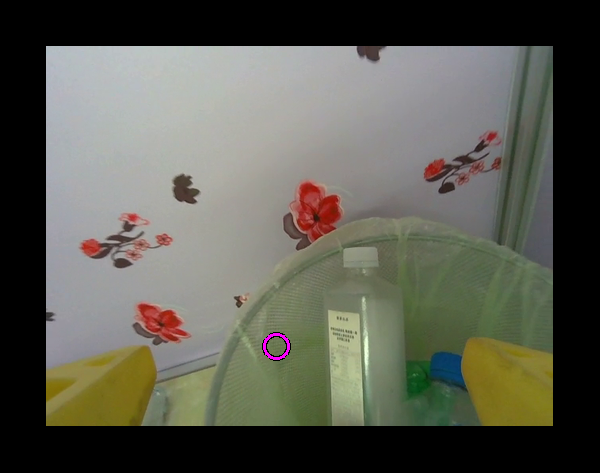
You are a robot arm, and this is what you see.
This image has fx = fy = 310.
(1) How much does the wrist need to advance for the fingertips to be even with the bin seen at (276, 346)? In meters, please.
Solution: 0.141 meters.
